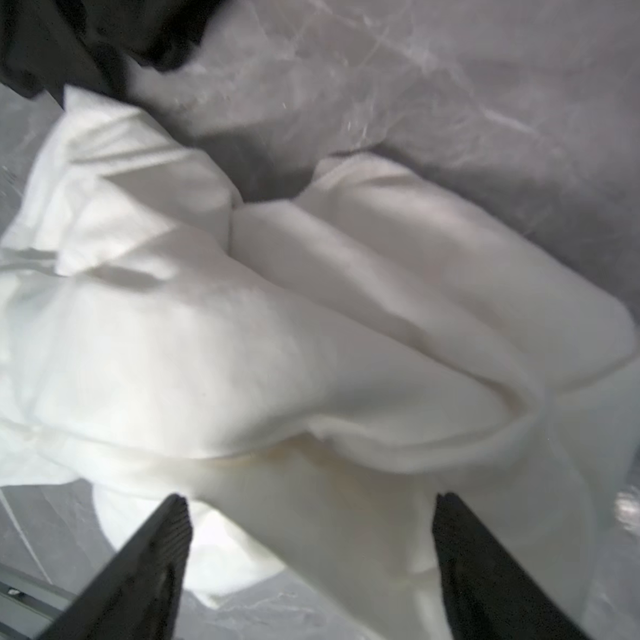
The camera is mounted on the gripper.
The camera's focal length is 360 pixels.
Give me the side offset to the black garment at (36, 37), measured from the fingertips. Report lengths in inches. The lateral move that lines the hand up with the black garment at (36, 37) is 6.7 in left.
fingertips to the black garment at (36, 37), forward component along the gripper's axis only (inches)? Counting only the direction the gripper points, the black garment at (36, 37) is ahead of the jaw tips by 8.6 in.
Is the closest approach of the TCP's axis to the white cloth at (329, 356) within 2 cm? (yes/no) no
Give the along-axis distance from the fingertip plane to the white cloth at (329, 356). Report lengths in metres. Looking down the gripper's axis, the fingertips are behind the white cloth at (329, 356) by 0.014 m.
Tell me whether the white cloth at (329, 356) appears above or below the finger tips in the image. The white cloth at (329, 356) appears above the finger tips in the image.
